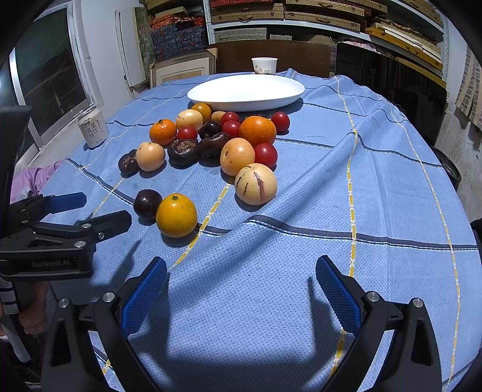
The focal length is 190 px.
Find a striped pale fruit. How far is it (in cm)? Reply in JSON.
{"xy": [255, 183], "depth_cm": 15.8}
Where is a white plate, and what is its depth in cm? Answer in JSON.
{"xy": [236, 93], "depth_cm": 38.9}
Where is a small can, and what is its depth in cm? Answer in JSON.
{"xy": [92, 125], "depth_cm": 28.3}
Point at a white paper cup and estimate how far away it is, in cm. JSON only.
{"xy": [265, 65], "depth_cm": 39.5}
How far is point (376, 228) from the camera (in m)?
0.14
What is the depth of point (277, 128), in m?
0.25
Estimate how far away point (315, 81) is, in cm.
47.2
